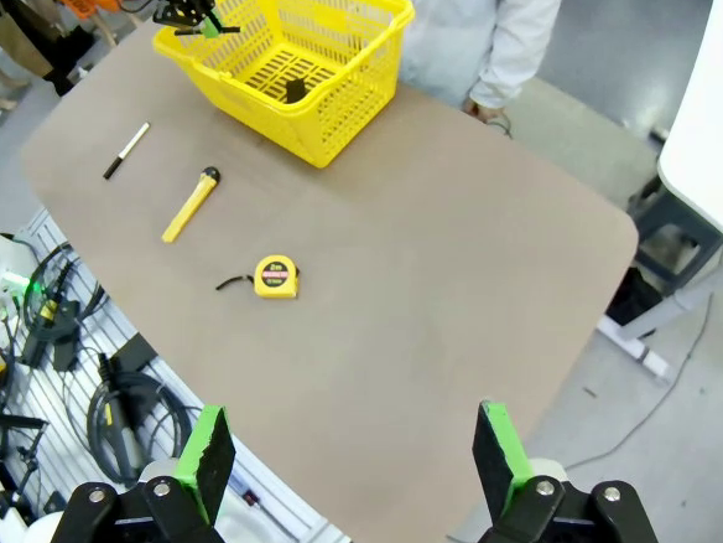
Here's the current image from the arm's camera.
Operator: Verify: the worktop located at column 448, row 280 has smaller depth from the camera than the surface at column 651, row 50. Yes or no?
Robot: yes
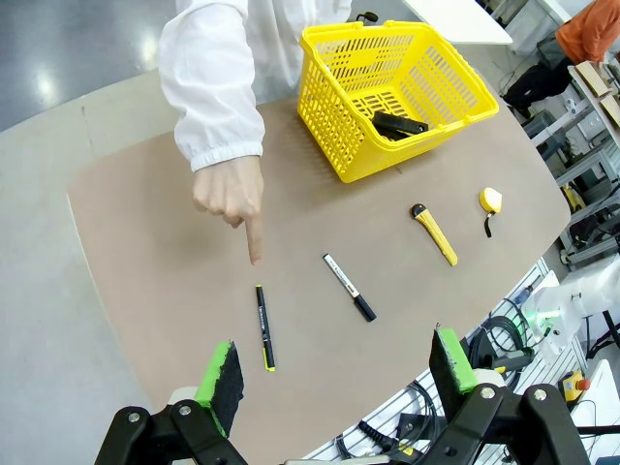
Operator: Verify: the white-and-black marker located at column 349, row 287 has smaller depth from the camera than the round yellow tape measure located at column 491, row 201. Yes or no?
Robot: yes
